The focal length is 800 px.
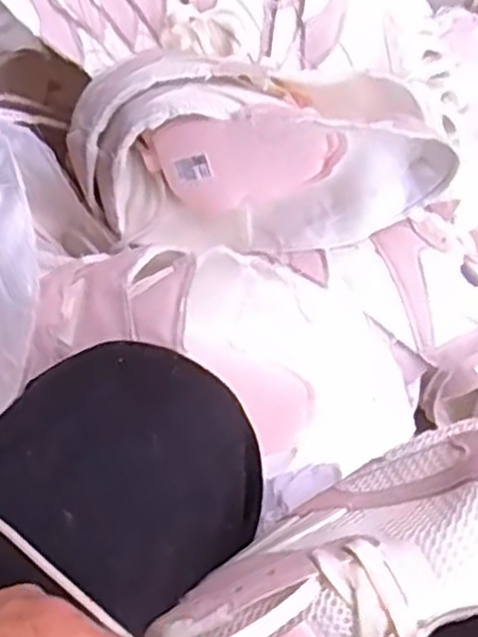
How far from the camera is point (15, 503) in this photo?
1.040 feet

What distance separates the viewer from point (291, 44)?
593 mm

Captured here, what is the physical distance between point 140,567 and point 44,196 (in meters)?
0.344

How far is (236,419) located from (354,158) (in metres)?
0.264

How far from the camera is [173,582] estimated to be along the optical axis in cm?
33.5

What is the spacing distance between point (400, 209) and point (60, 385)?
303 mm

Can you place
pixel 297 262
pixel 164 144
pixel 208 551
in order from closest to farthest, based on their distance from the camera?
1. pixel 208 551
2. pixel 164 144
3. pixel 297 262

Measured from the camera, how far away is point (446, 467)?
13.62 inches

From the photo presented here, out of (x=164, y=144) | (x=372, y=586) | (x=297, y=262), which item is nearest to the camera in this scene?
(x=372, y=586)

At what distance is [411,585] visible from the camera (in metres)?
0.307

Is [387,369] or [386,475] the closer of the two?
[386,475]

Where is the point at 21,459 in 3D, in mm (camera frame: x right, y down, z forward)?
(-90, 58, 323)

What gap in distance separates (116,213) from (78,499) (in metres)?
0.284

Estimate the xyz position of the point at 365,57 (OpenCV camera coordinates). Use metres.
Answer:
(0.091, -0.185, 0.612)

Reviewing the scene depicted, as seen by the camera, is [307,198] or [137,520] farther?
[307,198]

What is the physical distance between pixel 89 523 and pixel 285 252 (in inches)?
12.76

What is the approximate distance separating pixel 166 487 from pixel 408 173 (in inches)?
12.45

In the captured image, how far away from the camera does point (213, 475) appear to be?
34.3 cm

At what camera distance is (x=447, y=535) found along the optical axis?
312 mm

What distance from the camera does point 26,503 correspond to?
0.316 metres

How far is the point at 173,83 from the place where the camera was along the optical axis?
505mm

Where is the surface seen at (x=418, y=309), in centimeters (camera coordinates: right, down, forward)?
(12.9, -0.5, 58.6)

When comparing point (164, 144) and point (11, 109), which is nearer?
point (164, 144)
